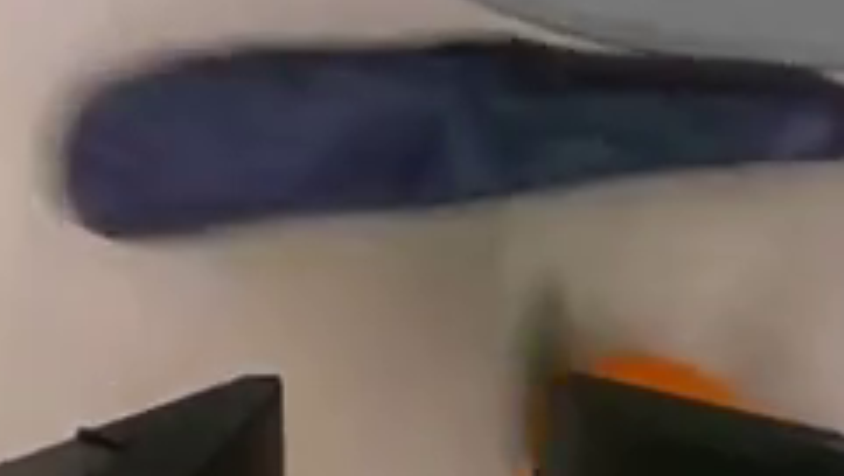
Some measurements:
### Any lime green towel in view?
no

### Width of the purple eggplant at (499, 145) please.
Roughly 1.4 inches.

